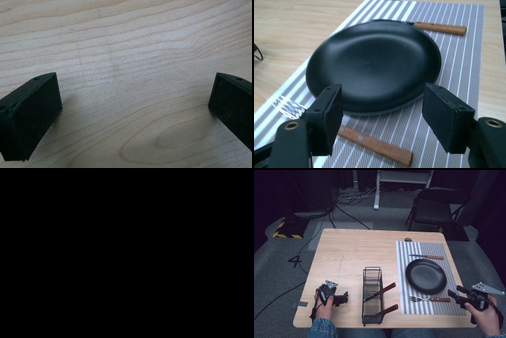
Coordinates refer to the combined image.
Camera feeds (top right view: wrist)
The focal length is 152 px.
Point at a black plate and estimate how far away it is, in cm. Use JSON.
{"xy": [373, 64], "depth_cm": 26.5}
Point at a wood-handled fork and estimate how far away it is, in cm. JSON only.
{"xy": [373, 142], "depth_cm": 17.7}
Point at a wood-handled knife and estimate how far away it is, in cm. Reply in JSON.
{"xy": [440, 29], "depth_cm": 29.7}
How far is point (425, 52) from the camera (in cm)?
25.3
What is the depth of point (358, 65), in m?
0.269
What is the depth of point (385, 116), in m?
0.206
